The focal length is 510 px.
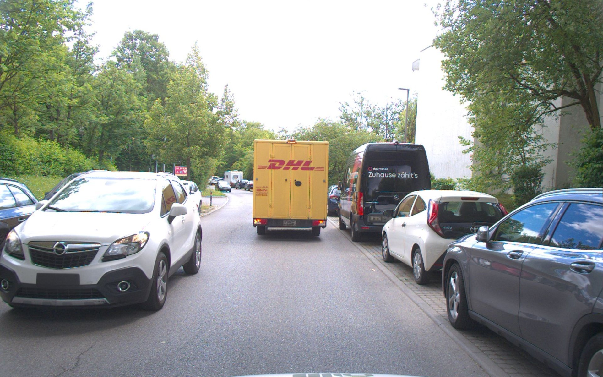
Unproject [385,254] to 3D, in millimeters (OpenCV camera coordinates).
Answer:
(1660, 1384, 10630)

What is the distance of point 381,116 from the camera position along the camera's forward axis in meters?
59.9

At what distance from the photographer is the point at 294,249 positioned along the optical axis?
1221 centimetres

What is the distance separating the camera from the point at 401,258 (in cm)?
934

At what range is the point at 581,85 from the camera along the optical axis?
14735 mm

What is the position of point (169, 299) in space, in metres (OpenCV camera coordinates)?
(-1.74, 1.38, 6.42)

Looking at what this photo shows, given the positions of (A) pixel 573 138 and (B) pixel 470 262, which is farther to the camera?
(A) pixel 573 138

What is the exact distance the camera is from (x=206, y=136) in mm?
25093

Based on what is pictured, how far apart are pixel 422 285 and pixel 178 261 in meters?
3.79

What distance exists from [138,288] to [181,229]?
153 centimetres

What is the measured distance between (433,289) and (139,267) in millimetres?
4353

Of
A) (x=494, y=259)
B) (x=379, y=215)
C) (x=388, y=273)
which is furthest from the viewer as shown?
(x=379, y=215)

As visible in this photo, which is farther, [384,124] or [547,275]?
[384,124]

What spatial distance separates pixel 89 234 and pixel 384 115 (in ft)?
190

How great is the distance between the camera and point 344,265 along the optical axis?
393 inches

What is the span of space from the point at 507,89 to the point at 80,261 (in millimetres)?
12831

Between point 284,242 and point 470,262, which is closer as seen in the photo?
point 470,262

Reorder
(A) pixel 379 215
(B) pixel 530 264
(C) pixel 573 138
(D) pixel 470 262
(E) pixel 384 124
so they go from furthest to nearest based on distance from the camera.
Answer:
(E) pixel 384 124 → (C) pixel 573 138 → (A) pixel 379 215 → (D) pixel 470 262 → (B) pixel 530 264

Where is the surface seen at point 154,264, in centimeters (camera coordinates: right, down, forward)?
(-178, 89, 593)

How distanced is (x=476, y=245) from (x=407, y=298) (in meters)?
2.24

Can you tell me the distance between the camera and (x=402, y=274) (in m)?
9.01

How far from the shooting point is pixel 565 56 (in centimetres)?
1226

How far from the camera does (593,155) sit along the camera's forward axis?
34.9 ft
